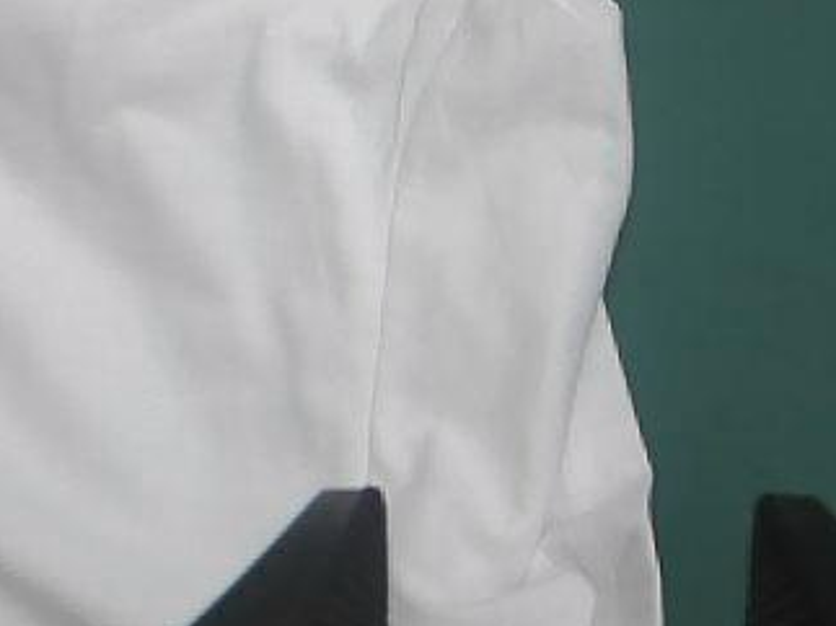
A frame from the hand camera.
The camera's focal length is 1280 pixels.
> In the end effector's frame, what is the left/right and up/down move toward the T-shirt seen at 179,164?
109 mm left, 34 mm down
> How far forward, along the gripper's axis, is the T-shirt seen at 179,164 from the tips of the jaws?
247 mm
